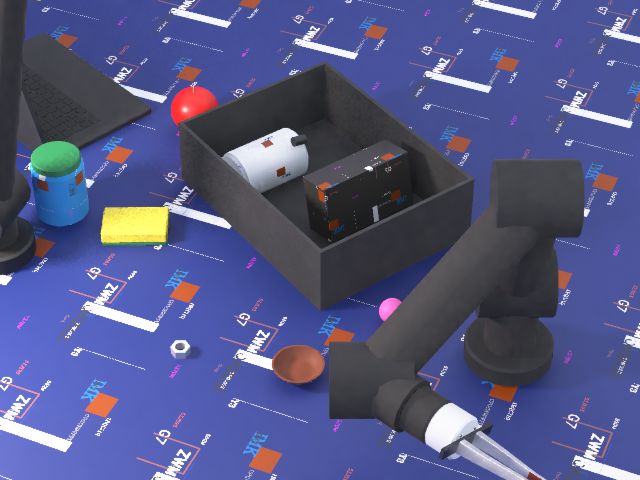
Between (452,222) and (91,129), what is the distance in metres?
0.680

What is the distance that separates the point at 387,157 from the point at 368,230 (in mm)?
195

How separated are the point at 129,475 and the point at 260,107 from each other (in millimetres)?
765

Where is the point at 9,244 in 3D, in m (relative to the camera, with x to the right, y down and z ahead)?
(-0.491, 0.007, 2.578)

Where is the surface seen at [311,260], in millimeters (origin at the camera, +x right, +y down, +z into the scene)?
(-13, 31, 2473)

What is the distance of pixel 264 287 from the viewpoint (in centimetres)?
255.8

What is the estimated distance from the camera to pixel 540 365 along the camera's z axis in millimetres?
2384

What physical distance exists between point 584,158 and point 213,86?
2.239ft

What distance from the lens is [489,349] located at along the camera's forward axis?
94.60 inches

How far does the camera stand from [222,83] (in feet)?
9.744

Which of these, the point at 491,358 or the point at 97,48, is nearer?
the point at 491,358

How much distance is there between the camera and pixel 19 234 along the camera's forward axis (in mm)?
2602

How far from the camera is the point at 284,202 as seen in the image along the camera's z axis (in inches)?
106.70

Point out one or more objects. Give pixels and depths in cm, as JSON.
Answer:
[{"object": "sponge", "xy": [135, 226], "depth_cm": 263.0}, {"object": "box", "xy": [358, 190], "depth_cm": 260.6}]

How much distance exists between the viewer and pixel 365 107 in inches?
108.30

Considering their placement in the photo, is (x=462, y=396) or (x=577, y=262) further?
(x=577, y=262)

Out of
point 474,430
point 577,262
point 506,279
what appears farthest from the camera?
point 577,262

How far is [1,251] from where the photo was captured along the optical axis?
8.435 feet
